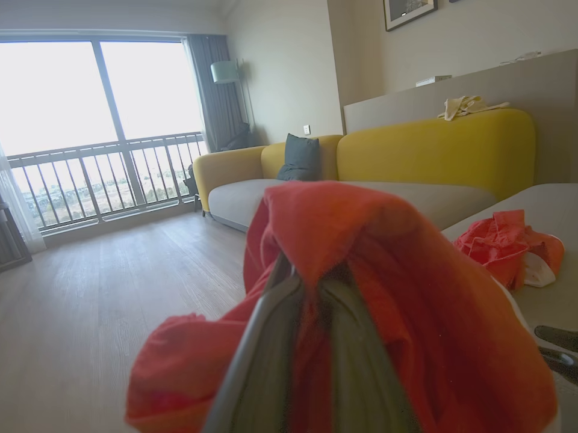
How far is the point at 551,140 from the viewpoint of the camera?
1148 millimetres

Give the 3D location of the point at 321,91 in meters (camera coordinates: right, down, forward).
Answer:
(0.262, -1.025, 2.378)

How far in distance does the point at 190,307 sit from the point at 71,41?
10.617 ft

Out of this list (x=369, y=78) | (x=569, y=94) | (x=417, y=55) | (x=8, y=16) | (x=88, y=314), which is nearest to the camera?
(x=569, y=94)

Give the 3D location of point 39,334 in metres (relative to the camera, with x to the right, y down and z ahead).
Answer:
(-1.104, 0.525, 1.390)

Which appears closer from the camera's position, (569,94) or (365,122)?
(569,94)

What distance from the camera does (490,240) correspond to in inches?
18.30

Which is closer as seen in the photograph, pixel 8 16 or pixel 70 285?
pixel 70 285

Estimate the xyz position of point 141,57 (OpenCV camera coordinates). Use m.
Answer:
(-1.612, -1.751, 3.317)

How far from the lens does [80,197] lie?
10.604ft

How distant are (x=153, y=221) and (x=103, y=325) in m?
2.17

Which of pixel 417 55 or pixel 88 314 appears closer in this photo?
pixel 88 314

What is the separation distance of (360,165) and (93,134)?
2.90m

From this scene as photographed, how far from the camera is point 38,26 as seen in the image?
2.76m

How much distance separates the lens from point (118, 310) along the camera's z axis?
147.5cm

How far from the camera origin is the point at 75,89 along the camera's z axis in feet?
10.16

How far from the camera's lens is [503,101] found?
126.8 cm

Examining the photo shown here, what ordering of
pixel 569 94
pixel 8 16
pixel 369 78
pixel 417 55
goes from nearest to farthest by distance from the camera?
pixel 569 94 → pixel 417 55 → pixel 369 78 → pixel 8 16

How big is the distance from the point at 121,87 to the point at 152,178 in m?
1.01

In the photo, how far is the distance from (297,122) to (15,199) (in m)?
2.59

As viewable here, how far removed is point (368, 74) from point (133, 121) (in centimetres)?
257.2

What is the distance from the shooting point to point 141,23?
3115 mm

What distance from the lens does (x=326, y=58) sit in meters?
2.24
